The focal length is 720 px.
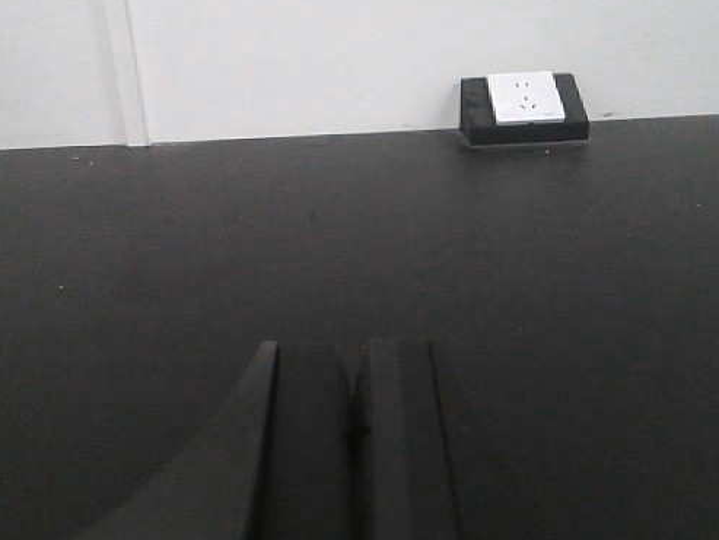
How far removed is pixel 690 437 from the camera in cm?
37.8

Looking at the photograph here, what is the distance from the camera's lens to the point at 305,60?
2.913 feet

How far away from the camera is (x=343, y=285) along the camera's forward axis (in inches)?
21.35

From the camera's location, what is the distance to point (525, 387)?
420 mm

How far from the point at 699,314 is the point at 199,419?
1.074 ft

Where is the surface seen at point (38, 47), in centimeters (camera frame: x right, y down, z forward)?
(-39.0, -27.0, 86.2)

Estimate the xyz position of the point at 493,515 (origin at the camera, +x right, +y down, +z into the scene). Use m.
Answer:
(0.015, 0.026, 0.082)

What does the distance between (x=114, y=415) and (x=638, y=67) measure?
78.2cm

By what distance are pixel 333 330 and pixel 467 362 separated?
0.093 m

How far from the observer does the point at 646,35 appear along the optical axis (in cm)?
89.6

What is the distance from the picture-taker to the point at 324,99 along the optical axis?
912 mm

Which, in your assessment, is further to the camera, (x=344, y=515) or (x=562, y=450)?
(x=562, y=450)

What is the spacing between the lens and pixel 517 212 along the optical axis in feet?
2.180

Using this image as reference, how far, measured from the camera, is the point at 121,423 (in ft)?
1.318

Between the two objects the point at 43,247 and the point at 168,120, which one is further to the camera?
the point at 168,120

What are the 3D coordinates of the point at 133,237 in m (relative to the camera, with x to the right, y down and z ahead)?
(-0.200, -0.029, 0.639)

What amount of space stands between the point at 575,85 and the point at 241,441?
880mm

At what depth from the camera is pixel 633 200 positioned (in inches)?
26.68

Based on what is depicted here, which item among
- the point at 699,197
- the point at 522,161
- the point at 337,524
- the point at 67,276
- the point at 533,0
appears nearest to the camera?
the point at 337,524

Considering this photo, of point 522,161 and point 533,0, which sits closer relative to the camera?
point 522,161

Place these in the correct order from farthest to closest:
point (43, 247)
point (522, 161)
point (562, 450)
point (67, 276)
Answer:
point (522, 161), point (43, 247), point (67, 276), point (562, 450)

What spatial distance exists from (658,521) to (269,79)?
0.709 metres

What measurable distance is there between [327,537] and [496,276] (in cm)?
47.8
